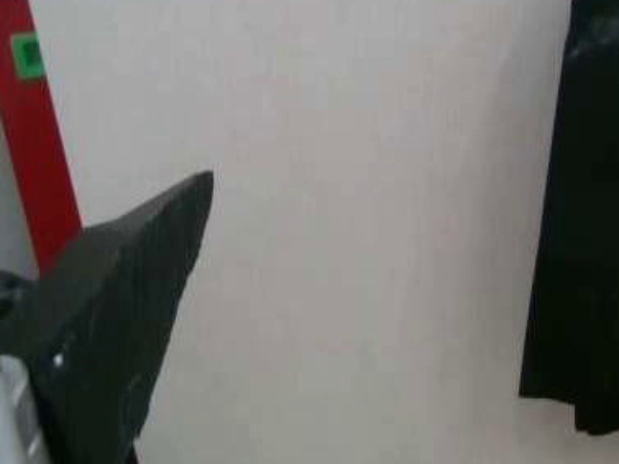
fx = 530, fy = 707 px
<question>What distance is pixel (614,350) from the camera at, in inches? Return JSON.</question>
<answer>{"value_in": 16.7}</answer>
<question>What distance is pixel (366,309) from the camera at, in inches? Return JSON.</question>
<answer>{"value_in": 20.6}</answer>
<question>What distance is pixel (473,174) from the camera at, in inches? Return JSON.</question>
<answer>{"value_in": 18.3}</answer>
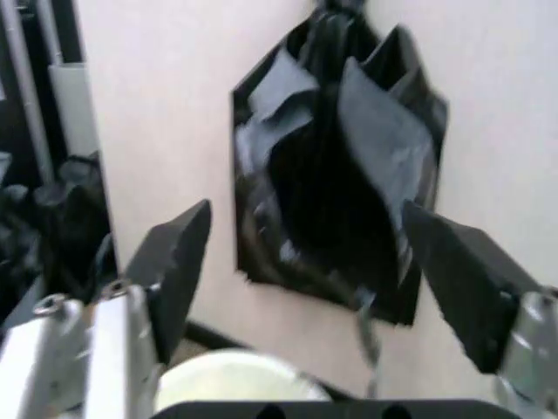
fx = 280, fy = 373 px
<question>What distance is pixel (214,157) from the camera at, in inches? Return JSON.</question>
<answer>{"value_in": 22.5}</answer>
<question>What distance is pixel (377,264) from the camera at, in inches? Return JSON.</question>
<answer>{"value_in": 16.8}</answer>
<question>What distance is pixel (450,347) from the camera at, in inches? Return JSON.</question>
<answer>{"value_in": 18.3}</answer>
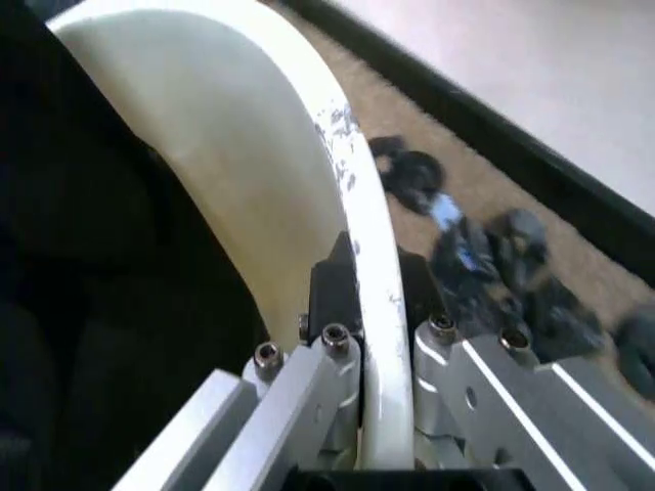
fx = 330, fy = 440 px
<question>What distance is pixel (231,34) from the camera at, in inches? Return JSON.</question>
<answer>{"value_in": 5.3}</answer>
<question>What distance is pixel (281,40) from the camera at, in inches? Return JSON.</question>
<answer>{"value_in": 5.1}</answer>
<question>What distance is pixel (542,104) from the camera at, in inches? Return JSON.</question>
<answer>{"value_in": 11.6}</answer>
